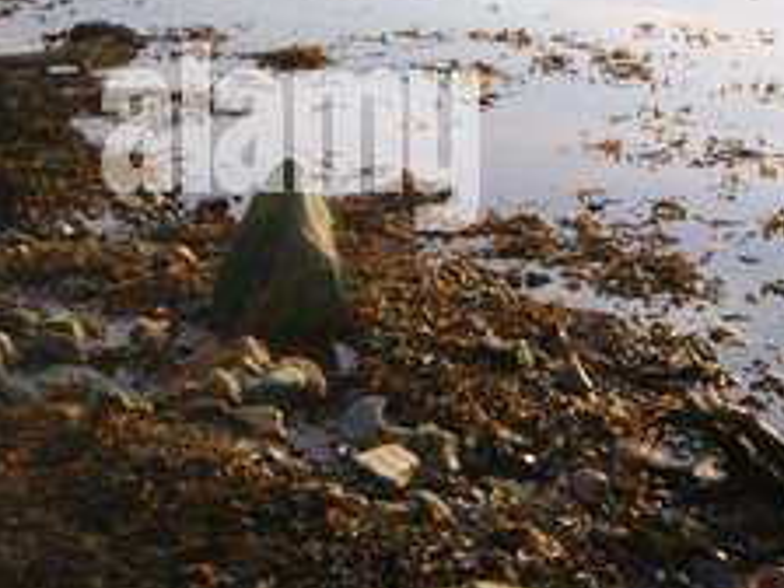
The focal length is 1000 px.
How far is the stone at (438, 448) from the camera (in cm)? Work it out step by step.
Opposite edges: (436, 425), (436, 478)
Physical size: about 24.2 cm
Size in the image = 478 - 425 = 53 px
Depth = focal length * physical size / size in the image = 1000 * 24.2 / 53 = 456.6 cm
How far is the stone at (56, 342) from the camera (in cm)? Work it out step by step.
Opposite edges: (32, 340), (86, 340)
Physical size: about 28.8 cm
Size in the image = 86 - 32 = 54 px
Depth = focal length * physical size / size in the image = 1000 * 28.8 / 54 = 533.3 cm
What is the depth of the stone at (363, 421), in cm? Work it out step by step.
Opposite edges: (363, 397), (363, 447)
Physical size: about 24.1 cm
Size in the image = 447 - 397 = 50 px
Depth = focal length * physical size / size in the image = 1000 * 24.1 / 50 = 482.0 cm
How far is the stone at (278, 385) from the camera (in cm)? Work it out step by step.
Opposite edges: (244, 391), (306, 382)
Physical size: about 31.1 cm
Size in the image = sqrt((306 - 244)^2 + (391 - 382)^2) = 63 px
Depth = focal length * physical size / size in the image = 1000 * 31.1 / 63 = 493.7 cm
